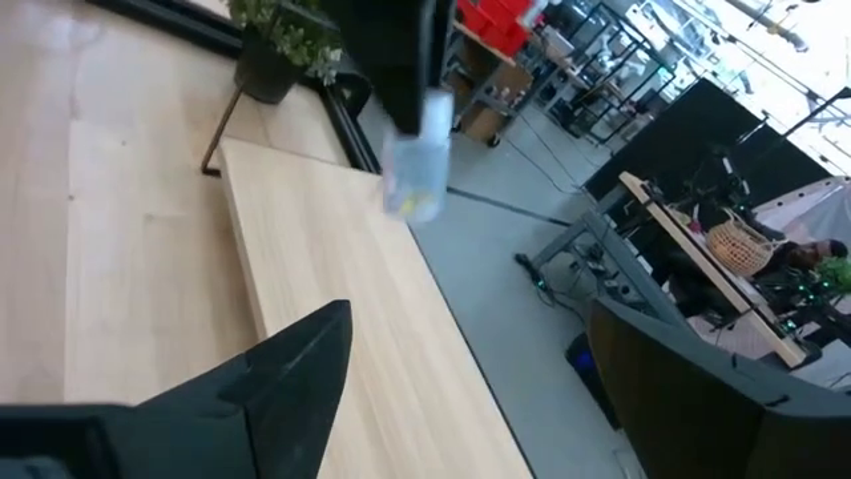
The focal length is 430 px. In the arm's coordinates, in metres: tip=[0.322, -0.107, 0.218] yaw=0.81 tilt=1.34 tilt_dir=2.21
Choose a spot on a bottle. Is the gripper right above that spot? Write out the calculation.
Bottle: at (415, 168)
Where the gripper would land: below the image
Gap right in the image ≈ -0.005 m
Gap up in the image ≈ 0.108 m
Image right, in the arm's axes = (cos(yaw), sin(yaw)) = (cos(0.81), sin(0.81)) = (0.689, 0.724)
Image up, in the arm's axes = (-sin(yaw), cos(yaw)) = (-0.724, 0.689)
Move = gap right × image right + gap up × image up = -0.005 × (0.689, 0.724) + 0.108 × (-0.724, 0.689) = (-0.082, 0.071) m
Goal = tip + move = (0.322, -0.107) + (-0.082, 0.071) = (0.240, -0.036) m
Distance to move = √((-0.082)² + 0.071²) = 0.108 m
Lined up (within 0.02 m)? 0.108 ≥ 0.02, so no
